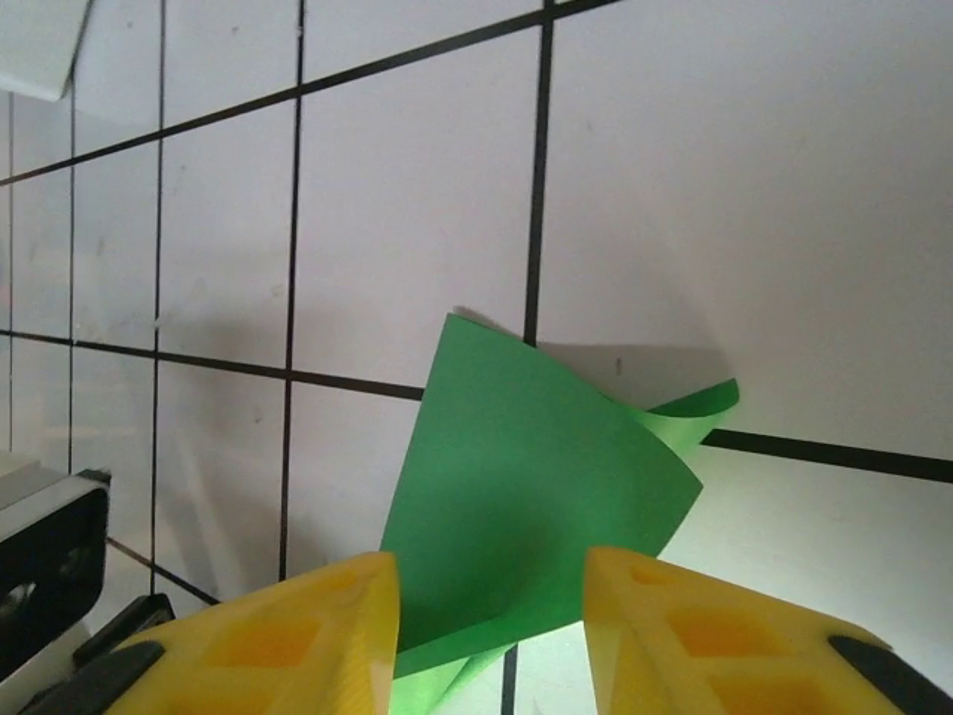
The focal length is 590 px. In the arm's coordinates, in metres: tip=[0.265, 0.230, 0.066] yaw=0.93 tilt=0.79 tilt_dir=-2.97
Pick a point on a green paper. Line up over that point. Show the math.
Green paper: at (530, 469)
Spot straight below the gripper: (622, 519)
Gap right in the picture: about -0.024 m
Gap up in the picture: about 0.011 m
Picture right, in the arm's axes = (cos(yaw), sin(yaw)) = (cos(0.93), sin(0.93)) = (0.598, 0.802)
Picture up, in the arm's axes = (-sin(yaw), cos(yaw)) = (-0.802, 0.598)
Move = gap right * picture right + gap up * picture up = -0.024 * (0.598, 0.802) + 0.011 * (-0.802, 0.598) = (-0.023, -0.013) m
Target = tip + move = (0.265, 0.230) + (-0.023, -0.013) = (0.242, 0.217) m
Distance to move = sqrt((-0.023)^2 + (-0.013)^2) = 0.026 m
Already lined up (within 0.02 m)? 0.026 >= 0.02, so no
